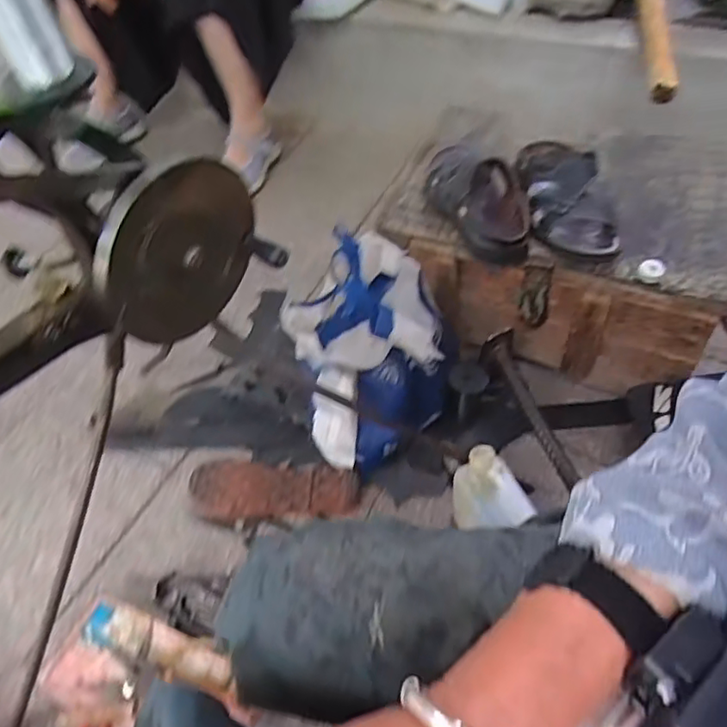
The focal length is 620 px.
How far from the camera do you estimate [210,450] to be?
0.93m

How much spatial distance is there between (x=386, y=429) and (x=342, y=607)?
16.69 inches

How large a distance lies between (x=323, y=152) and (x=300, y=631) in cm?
104.4

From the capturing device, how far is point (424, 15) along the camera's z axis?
1.10 meters

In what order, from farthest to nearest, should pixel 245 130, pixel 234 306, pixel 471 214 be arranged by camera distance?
pixel 245 130 → pixel 234 306 → pixel 471 214

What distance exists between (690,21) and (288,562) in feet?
3.10

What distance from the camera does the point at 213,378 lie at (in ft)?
3.39

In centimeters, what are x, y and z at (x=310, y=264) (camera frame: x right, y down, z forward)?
(-9.7, -18.1, 112.7)

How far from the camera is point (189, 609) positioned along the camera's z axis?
771 mm

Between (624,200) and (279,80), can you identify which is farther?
(279,80)

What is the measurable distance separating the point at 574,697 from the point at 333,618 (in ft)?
0.60

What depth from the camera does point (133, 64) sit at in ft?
4.45

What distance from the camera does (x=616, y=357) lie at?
32.99 inches

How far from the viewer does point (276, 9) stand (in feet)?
4.03

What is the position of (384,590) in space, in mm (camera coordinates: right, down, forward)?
(13, 139, 376)

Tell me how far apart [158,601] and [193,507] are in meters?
0.13

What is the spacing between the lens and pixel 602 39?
0.90 metres

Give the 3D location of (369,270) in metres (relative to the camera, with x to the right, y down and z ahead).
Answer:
(0.007, -0.115, 0.756)

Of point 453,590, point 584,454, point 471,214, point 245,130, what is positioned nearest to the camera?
point 453,590

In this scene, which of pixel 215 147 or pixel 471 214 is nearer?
pixel 471 214

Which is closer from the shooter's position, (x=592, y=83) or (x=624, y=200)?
(x=624, y=200)

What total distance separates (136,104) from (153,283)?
3.662 ft

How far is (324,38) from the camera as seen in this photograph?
1198 millimetres
